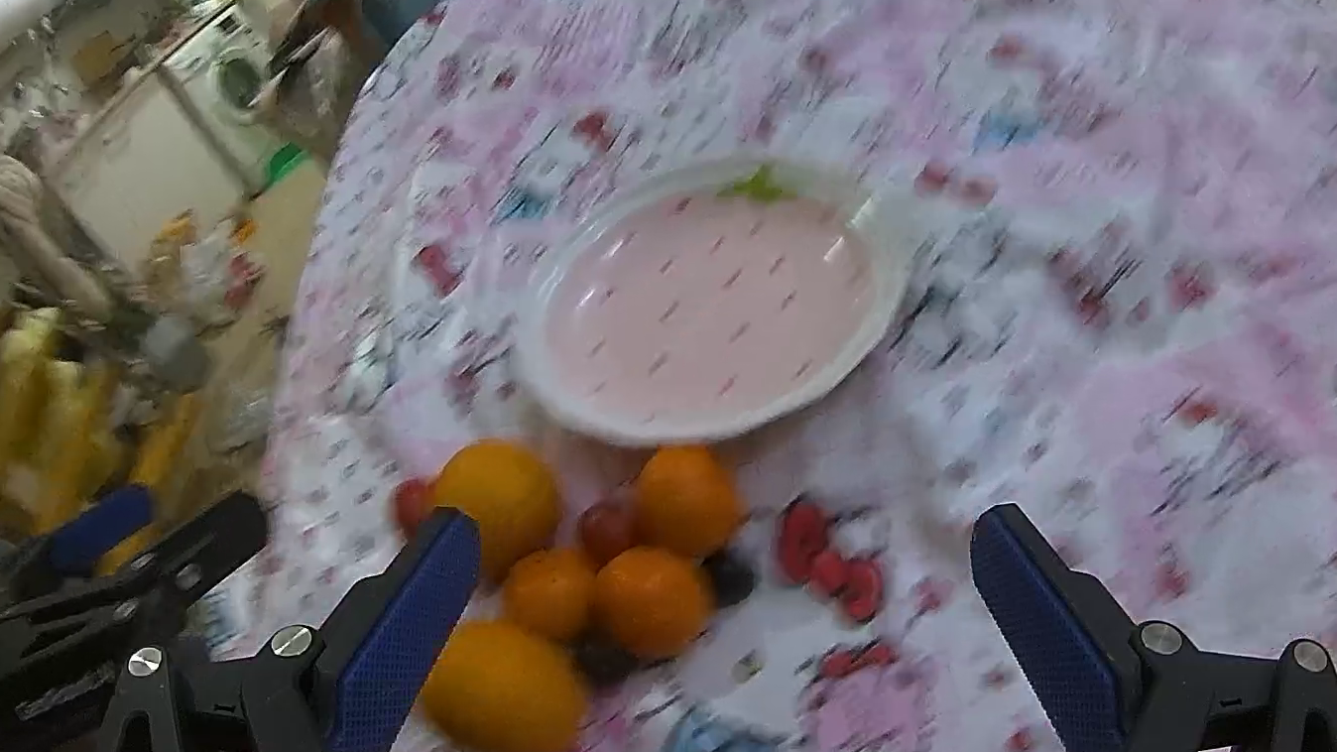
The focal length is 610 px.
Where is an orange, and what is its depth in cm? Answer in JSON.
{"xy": [504, 693], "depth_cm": 16.6}
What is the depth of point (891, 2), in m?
0.441
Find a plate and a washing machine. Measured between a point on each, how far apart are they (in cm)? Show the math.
Plate: at (719, 295), depth ≈ 32.4 cm
Washing machine: at (234, 79), depth ≈ 184.1 cm
Offset in the image plane ≈ 241.1 cm
Depth offset = 184.1 − 32.4 = 151.7 cm
Total distance = √(offset in the image plane² + depth offset²) = √(241.1² + 151.7²) = 284.9 cm
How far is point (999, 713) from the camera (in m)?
0.151
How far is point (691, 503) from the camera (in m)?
0.217
